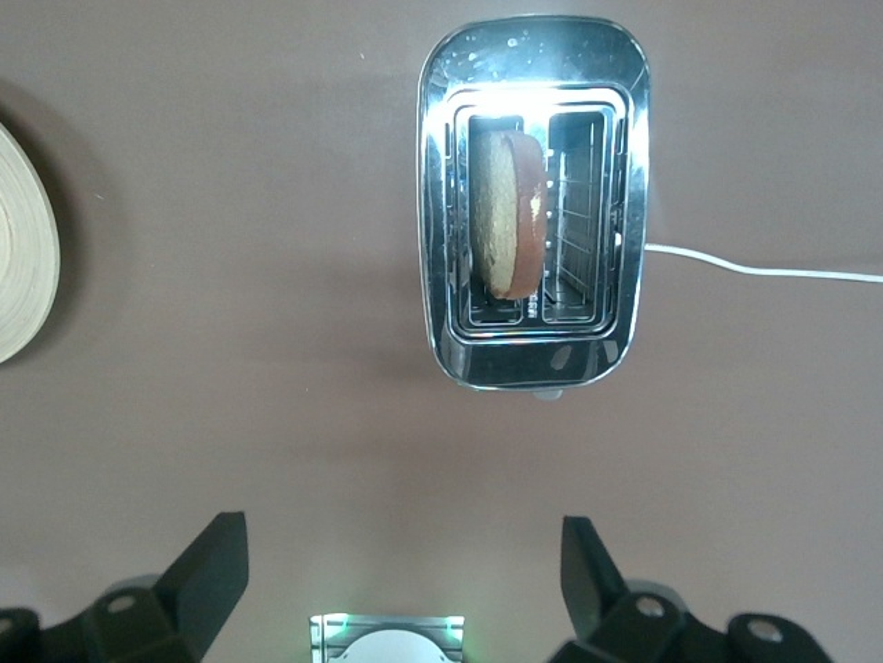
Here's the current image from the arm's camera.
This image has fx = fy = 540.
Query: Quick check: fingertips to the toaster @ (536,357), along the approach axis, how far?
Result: 22.3 centimeters.
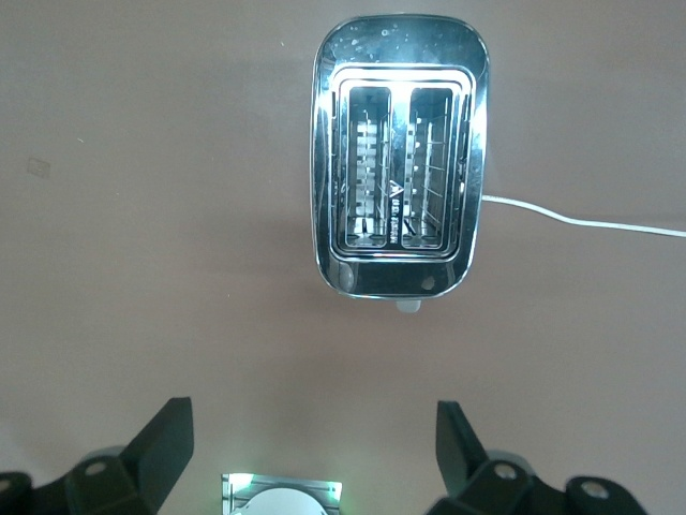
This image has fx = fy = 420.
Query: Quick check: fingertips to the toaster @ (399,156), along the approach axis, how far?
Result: 22.1 centimeters.
